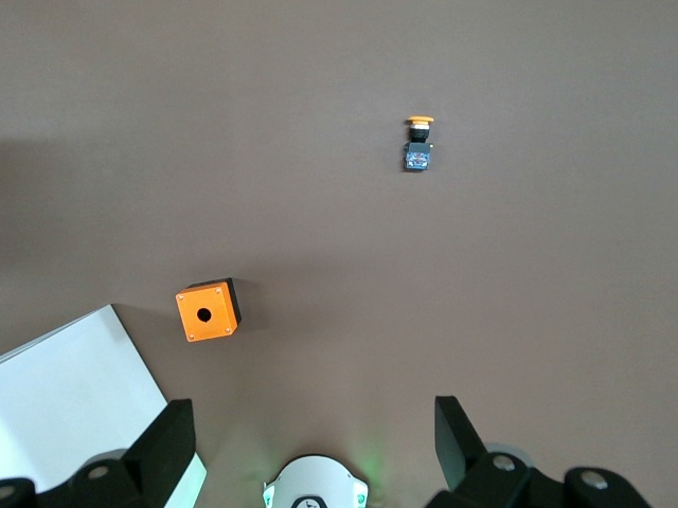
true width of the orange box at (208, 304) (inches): 3.4
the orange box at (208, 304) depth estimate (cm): 61.8
